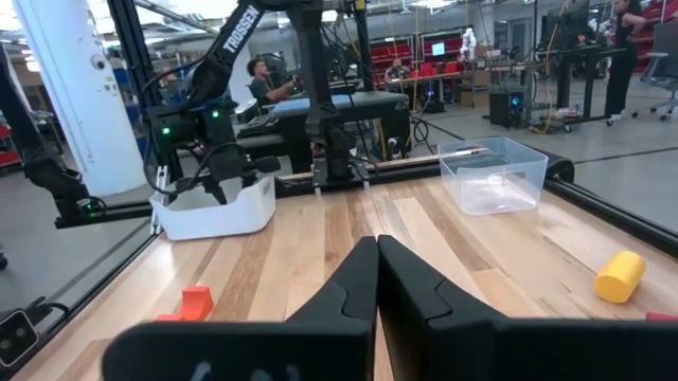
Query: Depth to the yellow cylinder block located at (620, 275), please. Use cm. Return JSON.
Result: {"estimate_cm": 33.0}
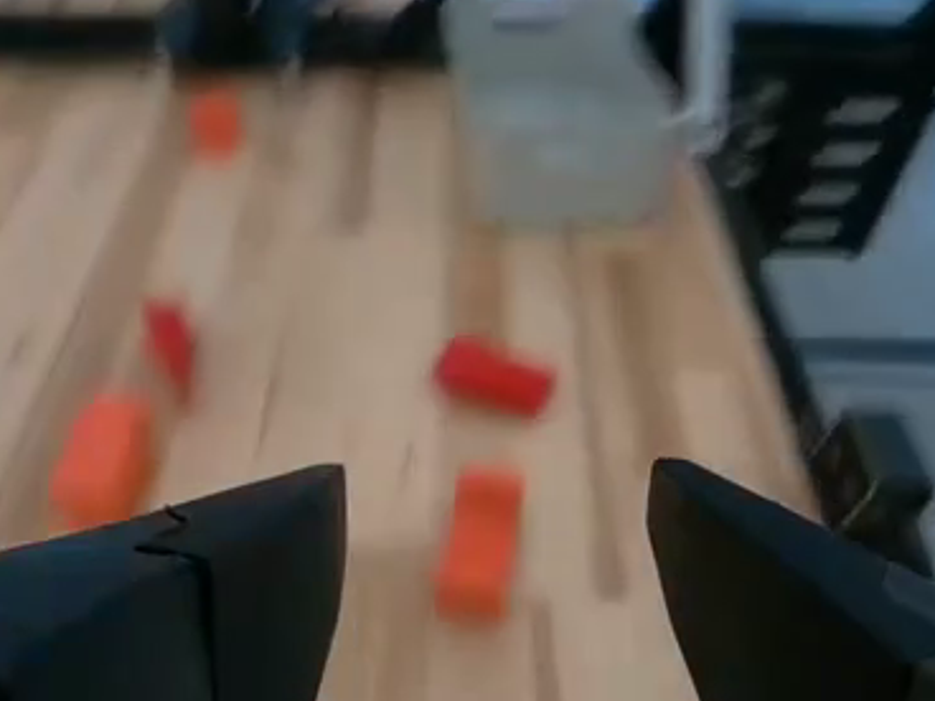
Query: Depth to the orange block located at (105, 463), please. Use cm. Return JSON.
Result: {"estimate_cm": 38.4}
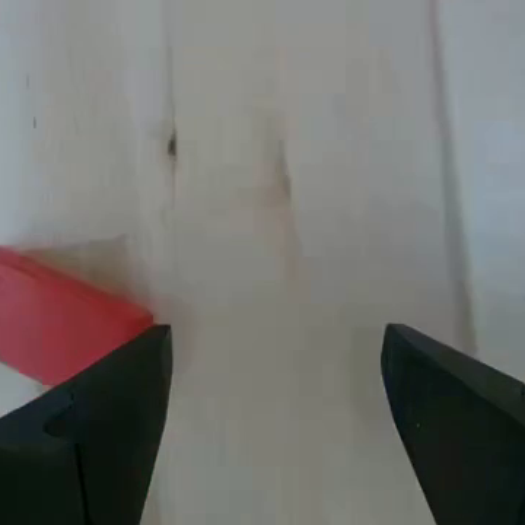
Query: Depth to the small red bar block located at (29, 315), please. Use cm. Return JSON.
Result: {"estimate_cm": 13.6}
